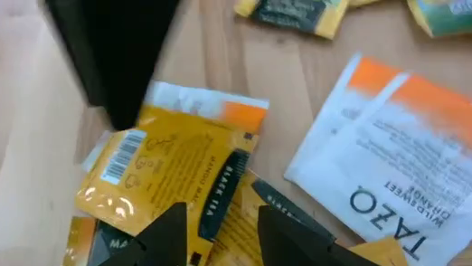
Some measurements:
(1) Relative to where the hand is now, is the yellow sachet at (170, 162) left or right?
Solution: left
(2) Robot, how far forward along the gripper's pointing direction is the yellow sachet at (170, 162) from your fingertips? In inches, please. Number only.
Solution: 1.3
